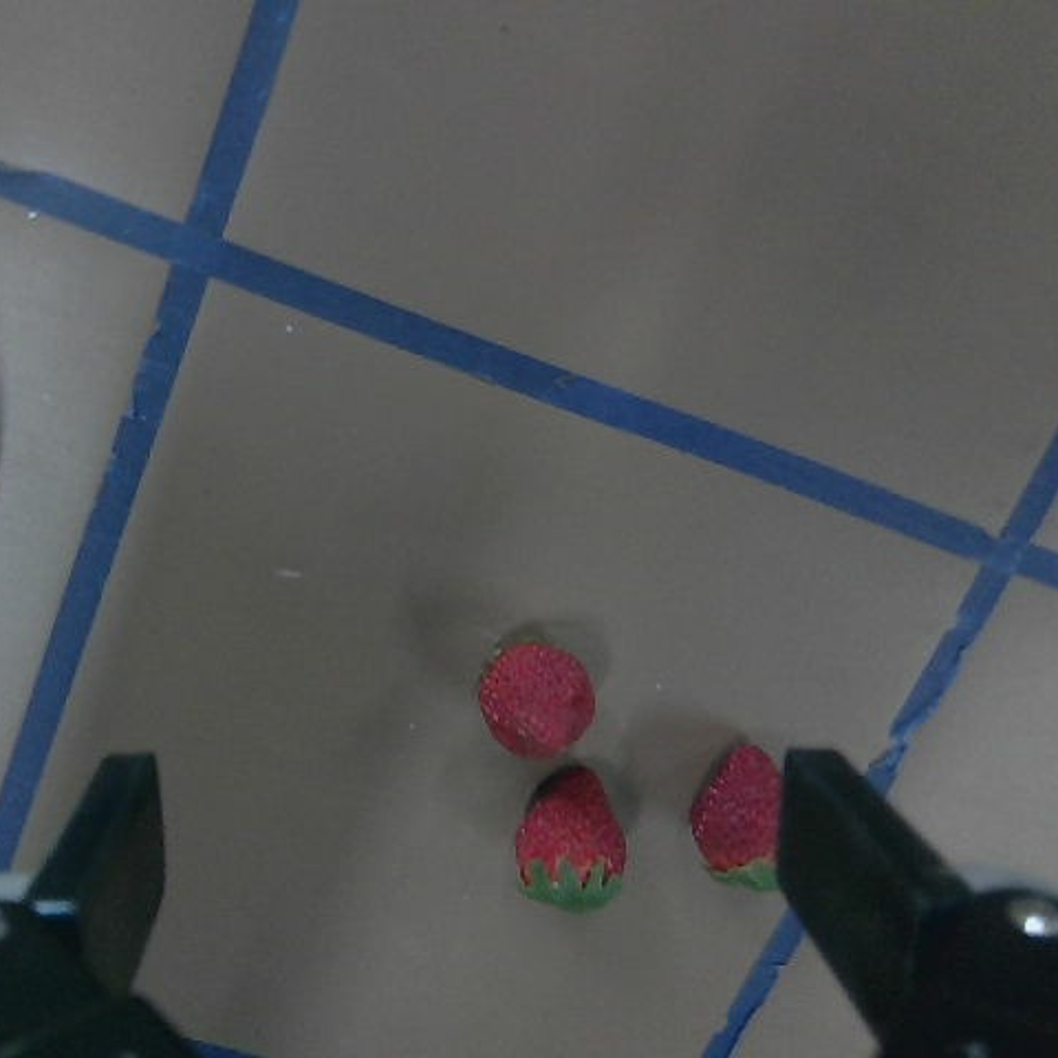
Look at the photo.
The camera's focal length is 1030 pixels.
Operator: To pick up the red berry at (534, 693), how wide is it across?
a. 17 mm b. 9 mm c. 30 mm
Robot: c.
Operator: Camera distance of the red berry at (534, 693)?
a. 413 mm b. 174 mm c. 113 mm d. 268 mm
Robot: d.
